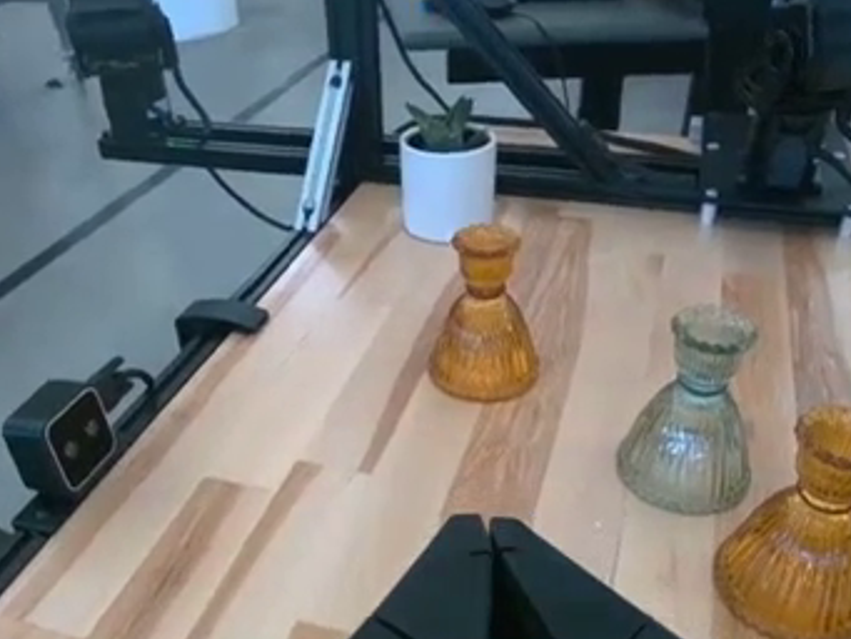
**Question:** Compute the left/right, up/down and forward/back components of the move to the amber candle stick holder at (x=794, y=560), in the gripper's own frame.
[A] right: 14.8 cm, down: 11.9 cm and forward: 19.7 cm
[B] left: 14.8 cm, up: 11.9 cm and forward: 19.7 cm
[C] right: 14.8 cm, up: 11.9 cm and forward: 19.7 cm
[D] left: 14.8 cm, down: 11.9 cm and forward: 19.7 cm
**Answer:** A

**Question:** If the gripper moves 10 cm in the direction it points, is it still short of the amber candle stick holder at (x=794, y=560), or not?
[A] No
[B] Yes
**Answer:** B

